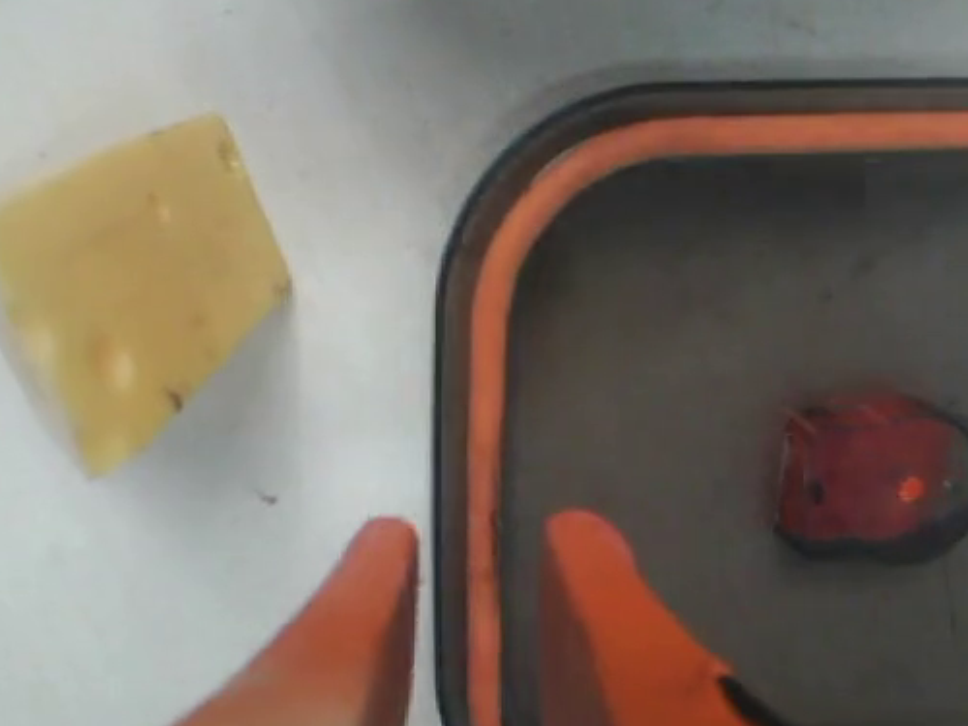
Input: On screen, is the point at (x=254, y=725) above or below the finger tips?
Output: Below.
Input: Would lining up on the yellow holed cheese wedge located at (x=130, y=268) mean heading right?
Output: Nope.
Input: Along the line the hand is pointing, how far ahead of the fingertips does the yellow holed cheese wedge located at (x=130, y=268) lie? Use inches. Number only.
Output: 0.9
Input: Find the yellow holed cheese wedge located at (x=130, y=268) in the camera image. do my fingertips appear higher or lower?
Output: Lower.
